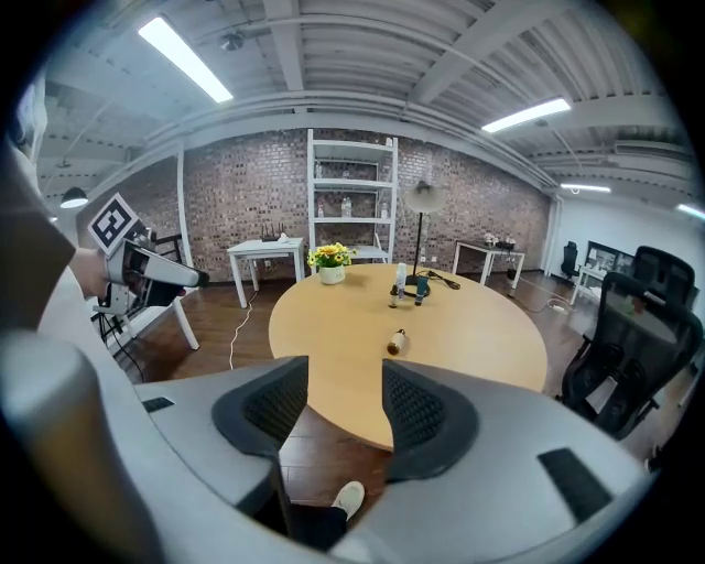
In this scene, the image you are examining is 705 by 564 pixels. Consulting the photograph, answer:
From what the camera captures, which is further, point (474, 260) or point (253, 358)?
point (474, 260)

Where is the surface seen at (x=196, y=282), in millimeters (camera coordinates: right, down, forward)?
(-208, 10, 179)

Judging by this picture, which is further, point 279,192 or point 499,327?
point 279,192

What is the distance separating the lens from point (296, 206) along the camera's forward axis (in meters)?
2.31

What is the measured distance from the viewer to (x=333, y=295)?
2.166 feet

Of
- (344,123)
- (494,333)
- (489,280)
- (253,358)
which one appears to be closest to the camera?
(494,333)

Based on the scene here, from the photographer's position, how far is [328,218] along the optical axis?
5.818ft

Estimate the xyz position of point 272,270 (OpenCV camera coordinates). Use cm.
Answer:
(-125.3, -8.0, 257.4)

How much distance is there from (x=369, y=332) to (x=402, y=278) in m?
0.25

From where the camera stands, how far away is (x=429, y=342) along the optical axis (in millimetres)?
402

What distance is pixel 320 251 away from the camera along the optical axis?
0.73 meters

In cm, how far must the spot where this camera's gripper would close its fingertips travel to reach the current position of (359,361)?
28.4

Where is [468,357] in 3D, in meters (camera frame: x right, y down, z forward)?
(0.296, 0.204, 0.334)

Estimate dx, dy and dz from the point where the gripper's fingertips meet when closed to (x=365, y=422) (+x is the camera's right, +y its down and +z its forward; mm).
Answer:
(33, 190, 113)

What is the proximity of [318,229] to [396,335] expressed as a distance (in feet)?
7.54

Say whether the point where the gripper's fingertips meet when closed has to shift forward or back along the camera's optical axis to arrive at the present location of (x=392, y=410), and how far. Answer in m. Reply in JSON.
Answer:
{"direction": "back", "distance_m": 0.027}

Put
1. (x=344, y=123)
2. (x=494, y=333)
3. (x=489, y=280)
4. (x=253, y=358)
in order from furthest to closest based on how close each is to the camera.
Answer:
(x=489, y=280)
(x=344, y=123)
(x=253, y=358)
(x=494, y=333)

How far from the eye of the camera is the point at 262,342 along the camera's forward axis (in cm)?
141.1

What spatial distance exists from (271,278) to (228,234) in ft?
3.31

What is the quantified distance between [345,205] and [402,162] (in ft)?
4.47

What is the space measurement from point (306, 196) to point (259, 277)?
1.51 m

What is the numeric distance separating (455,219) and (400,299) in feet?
9.58

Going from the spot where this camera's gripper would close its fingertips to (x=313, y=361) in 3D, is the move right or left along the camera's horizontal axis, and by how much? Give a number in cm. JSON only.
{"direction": "left", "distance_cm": 7.4}

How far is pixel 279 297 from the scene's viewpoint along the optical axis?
2.23 metres

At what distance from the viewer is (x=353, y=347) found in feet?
1.29

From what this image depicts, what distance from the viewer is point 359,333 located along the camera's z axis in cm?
44.8

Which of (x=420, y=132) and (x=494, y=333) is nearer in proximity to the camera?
(x=494, y=333)
